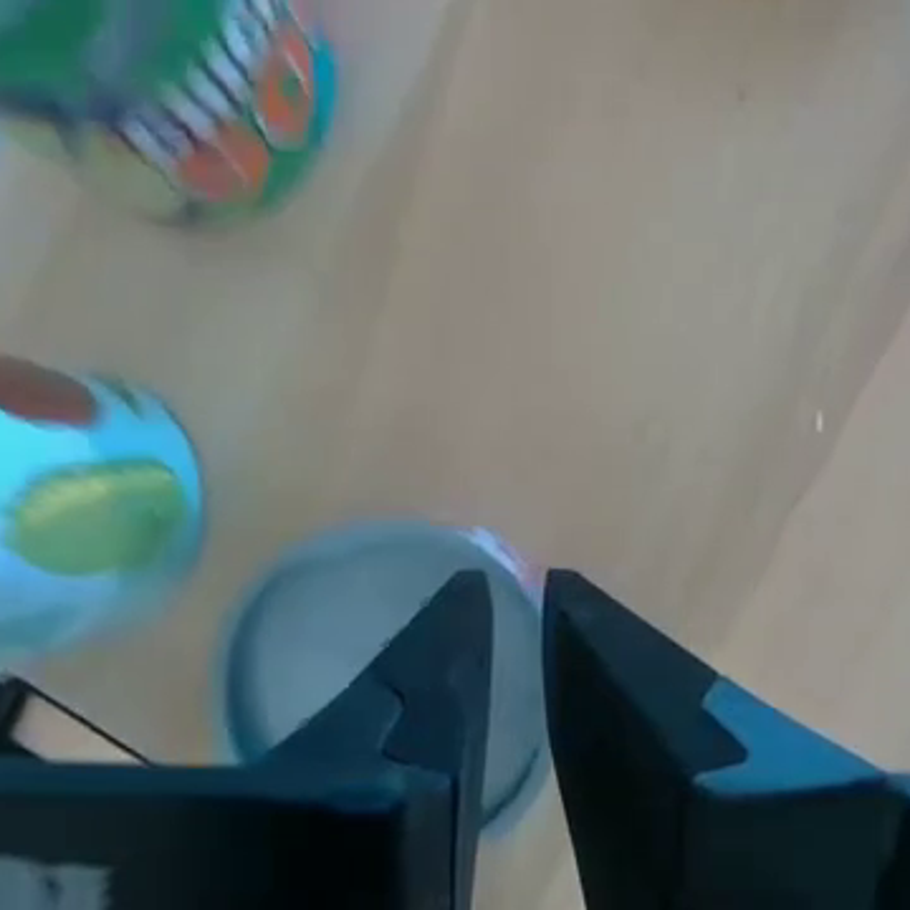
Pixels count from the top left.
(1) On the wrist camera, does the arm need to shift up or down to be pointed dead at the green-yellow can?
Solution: up
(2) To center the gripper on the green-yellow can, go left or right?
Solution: left
